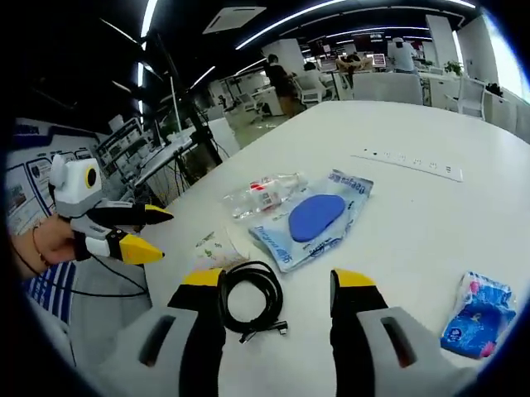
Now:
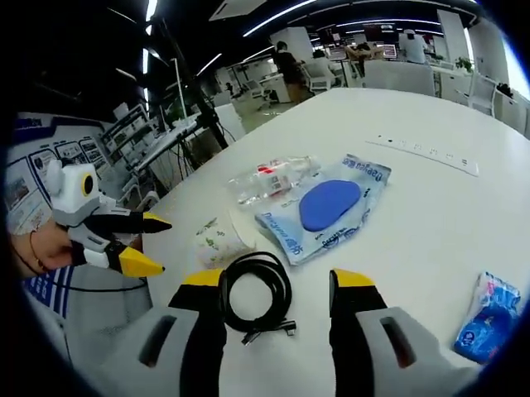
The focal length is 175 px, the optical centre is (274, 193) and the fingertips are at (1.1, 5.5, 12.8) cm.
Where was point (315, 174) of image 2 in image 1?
[303, 189]
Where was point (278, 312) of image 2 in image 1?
[271, 313]
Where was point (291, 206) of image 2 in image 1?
[281, 219]
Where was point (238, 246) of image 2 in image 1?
[234, 257]
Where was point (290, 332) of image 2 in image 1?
[282, 331]
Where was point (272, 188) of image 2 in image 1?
[263, 204]
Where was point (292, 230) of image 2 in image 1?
[282, 241]
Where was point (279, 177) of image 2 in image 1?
[269, 193]
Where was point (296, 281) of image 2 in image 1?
[286, 287]
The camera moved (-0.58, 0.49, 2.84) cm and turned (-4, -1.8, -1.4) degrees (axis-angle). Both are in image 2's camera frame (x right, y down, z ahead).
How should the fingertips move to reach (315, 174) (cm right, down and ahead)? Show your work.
Match in image 1: (303, 189)
Lens distortion: small
With the camera's turn undone = (303, 189) rotated by (4, 1.8, 1.4) degrees = (309, 177)
Disparity in x = 309 - 315 = -6 px, too small to triangulate
Estimated depth ≈ 31.0 cm
Right of the camera ≈ 7.4 cm
Down from the camera ≈ -3.5 cm
Offset = (right, down, depth) - fingertips = (7.4, -3.5, 31.0) - (1.1, 5.5, 12.8) = (6.3, -9.0, 18.2) cm
Would closing now pinch that exact spot? no
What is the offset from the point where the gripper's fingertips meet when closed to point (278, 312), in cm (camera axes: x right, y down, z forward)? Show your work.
Match in image 1: (271, 313)
Lens distortion: too large to triangulate
Estimated depth ≈ 16.3 cm
Right of the camera ≈ 0.5 cm
Down from the camera ≈ 13.4 cm
Offset = (right, down, depth) - fingertips = (0.5, 13.4, 16.3) - (1.1, 5.5, 12.8) = (-0.6, 7.9, 3.5) cm
Would closing now pinch that exact spot? no
